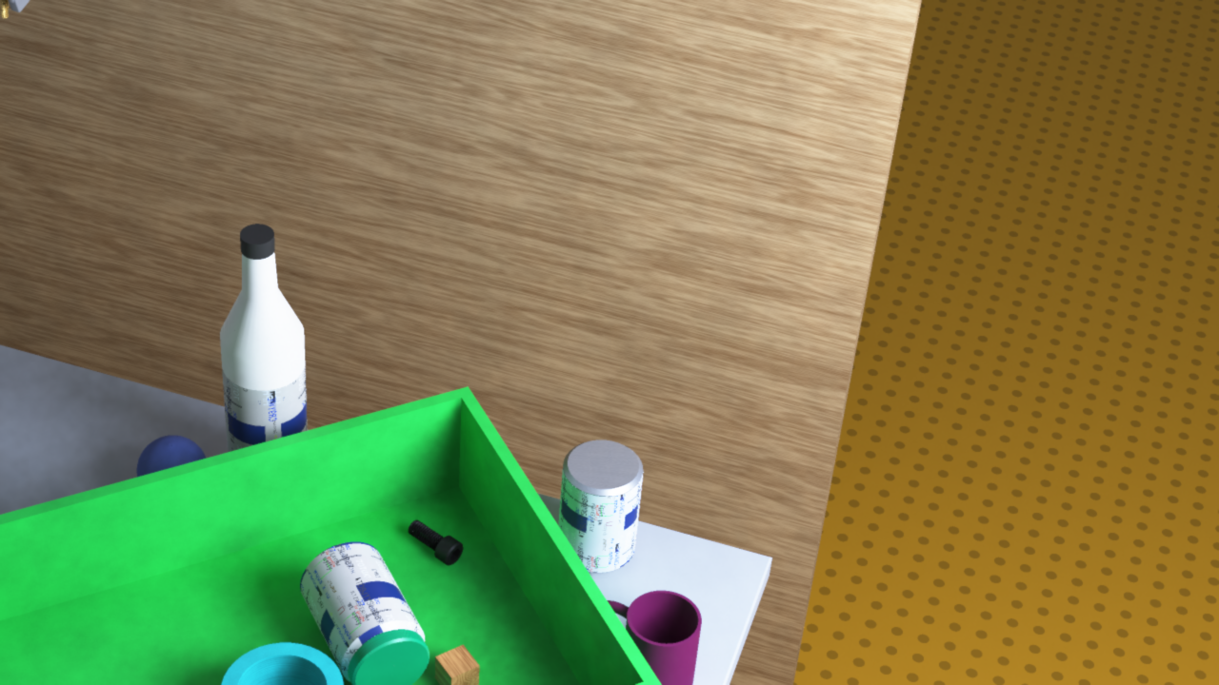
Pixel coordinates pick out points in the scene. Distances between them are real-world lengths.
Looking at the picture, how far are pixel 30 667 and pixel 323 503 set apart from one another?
0.305 m

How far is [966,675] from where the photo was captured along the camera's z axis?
2.870 metres

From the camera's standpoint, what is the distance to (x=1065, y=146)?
3.837 meters

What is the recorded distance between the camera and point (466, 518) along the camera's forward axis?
205.5 centimetres

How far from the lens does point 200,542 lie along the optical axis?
1973mm

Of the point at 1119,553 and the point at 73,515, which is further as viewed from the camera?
the point at 1119,553

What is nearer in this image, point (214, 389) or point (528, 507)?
point (528, 507)

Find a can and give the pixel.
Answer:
[601, 503]

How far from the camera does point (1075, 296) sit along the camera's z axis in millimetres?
3509

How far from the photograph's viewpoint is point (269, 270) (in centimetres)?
189.9

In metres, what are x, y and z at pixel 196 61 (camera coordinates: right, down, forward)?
(-0.438, -0.298, 2.271)

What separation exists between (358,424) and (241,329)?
141mm

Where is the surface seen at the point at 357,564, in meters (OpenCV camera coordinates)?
(-0.223, 0.197, 1.894)

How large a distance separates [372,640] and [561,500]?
24.7 cm

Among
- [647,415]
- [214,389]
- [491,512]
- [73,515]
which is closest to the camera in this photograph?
[73,515]

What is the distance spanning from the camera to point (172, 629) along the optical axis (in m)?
1.924

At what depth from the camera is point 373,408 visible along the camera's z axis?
2.512m

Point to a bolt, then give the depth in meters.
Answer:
(437,542), 2.003 meters

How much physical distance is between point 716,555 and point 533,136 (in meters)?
0.475
